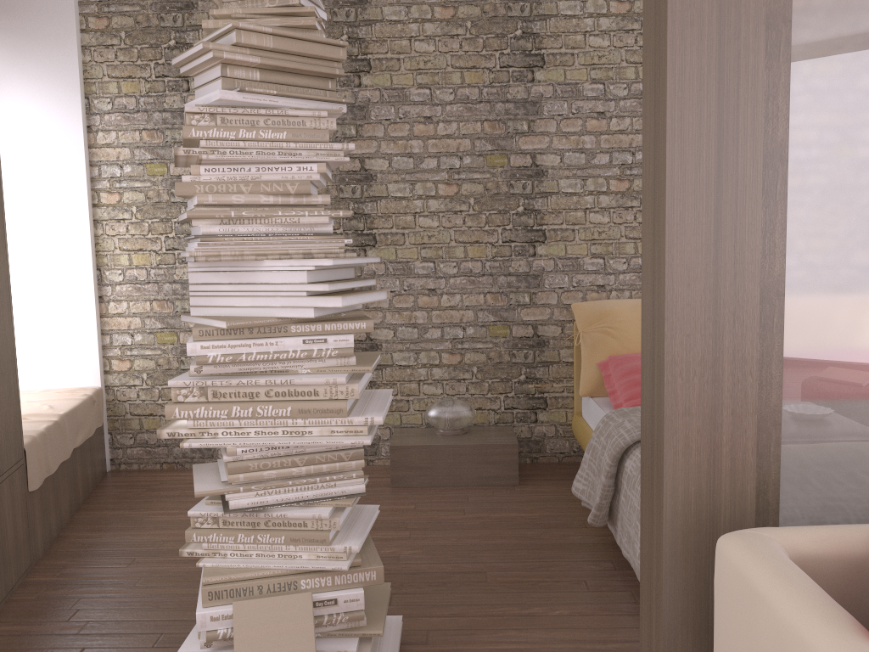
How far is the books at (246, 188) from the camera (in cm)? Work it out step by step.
Opposite edges: (174, 190), (315, 185)
Real size ≈ 42.8 cm
Size in pixels = √((315 − 174)² + (190 − 185)²) = 141 px
Focal length ≈ 750 px
Depth = focal length × real size ÷ size in pixels = 750 × 42.8 ÷ 141 = 227.7 cm
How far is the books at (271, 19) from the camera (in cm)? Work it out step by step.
Opposite edges: (210, 17), (320, 17)
Real size ≈ 33.1 cm
Size in pixels = 320 − 210 = 110 px
Depth = focal length × real size ÷ size in pixels = 750 × 33.1 ÷ 110 = 225.7 cm
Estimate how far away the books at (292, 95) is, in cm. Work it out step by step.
Opposite edges: (237, 87), (349, 99)
Real size ≈ 34.0 cm
Size in pixels = √((349 − 237)² + (99 − 87)²) = 113 px
Depth = focal length × real size ÷ size in pixels = 750 × 34.0 ÷ 113 = 225.7 cm
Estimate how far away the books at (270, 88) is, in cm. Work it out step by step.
Opposite edges: (195, 90), (343, 94)
Real size ≈ 45.3 cm
Size in pixels = √((343 − 195)² + (94 − 90)²) = 148 px
Depth = focal length × real size ÷ size in pixels = 750 × 45.3 ÷ 148 = 229.6 cm
